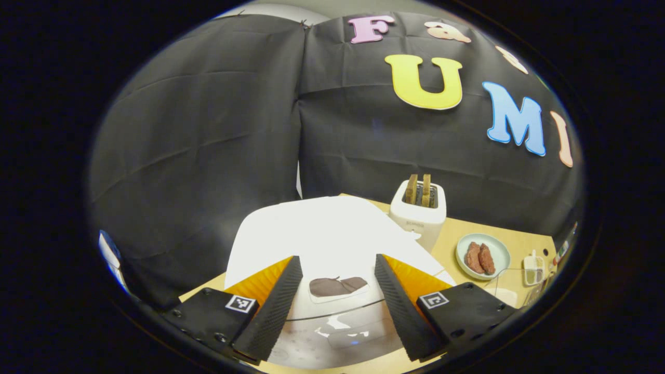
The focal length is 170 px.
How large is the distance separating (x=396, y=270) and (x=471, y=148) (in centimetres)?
67.6

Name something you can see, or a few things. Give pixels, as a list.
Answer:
- white rice cooker [322,234]

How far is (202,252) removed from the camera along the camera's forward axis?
0.585m

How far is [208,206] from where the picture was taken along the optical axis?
60.1cm

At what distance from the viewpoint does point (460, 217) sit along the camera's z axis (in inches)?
23.23

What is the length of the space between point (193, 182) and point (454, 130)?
1116 mm

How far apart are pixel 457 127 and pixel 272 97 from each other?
2.877 feet

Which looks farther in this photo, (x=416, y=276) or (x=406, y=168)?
(x=406, y=168)

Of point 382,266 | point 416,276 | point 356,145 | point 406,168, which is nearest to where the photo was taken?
point 416,276

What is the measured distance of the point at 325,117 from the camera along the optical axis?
30.99 inches

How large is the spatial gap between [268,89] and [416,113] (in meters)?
0.718

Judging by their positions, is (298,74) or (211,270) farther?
(298,74)

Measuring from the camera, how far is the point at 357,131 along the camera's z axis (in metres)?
0.728

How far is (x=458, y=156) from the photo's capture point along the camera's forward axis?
52.2 cm

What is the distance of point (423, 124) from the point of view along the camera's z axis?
0.561m

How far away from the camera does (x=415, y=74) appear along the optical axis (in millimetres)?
481

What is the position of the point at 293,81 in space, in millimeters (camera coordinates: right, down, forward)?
(-227, -690, 733)

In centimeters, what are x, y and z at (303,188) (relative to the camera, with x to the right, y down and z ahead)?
(-19.3, -0.2, 104.4)
